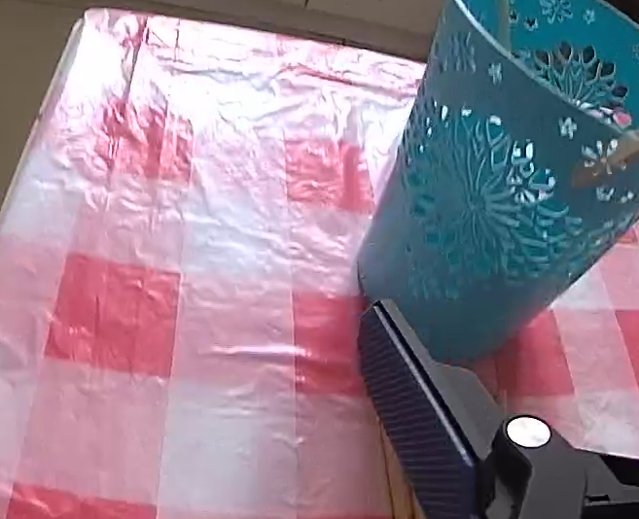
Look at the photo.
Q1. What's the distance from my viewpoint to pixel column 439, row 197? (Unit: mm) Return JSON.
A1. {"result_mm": 240}

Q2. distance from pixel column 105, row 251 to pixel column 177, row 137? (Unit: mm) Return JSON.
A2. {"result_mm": 93}

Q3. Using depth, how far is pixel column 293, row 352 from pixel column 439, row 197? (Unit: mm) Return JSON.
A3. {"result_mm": 97}

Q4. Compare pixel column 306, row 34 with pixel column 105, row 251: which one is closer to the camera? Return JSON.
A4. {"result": "pixel column 105, row 251"}

